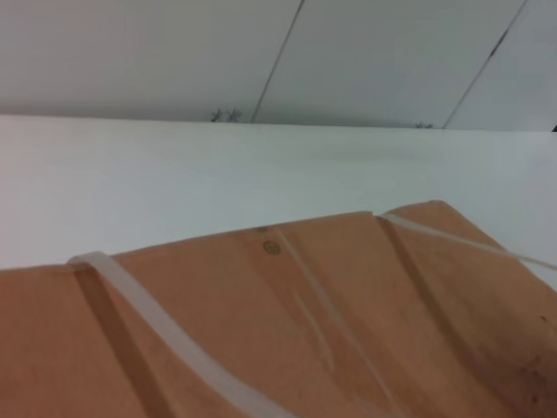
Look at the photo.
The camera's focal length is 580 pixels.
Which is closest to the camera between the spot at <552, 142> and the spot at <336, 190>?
spot at <336, 190>
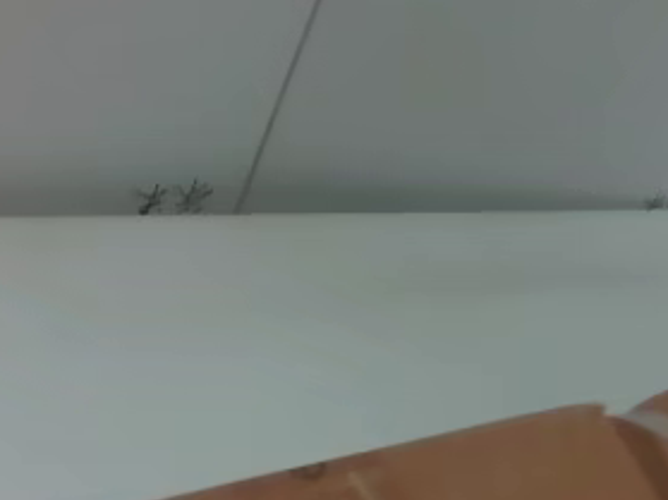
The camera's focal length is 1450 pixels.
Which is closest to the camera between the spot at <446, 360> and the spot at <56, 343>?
spot at <56, 343>
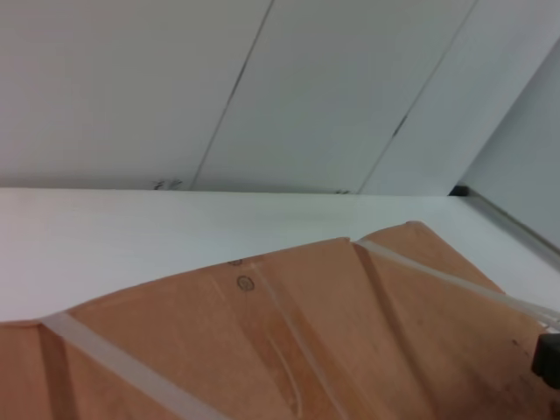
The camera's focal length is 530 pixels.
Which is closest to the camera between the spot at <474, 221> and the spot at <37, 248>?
spot at <37, 248>
